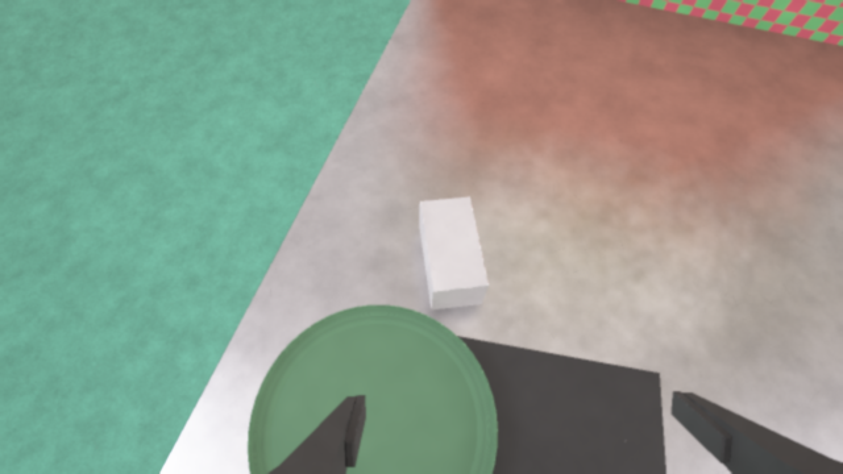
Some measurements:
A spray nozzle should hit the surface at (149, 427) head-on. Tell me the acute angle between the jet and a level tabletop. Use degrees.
90
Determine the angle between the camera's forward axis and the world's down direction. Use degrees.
28
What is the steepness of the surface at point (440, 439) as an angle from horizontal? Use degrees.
0
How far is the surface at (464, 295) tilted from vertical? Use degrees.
0
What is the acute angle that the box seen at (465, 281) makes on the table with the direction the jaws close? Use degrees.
83
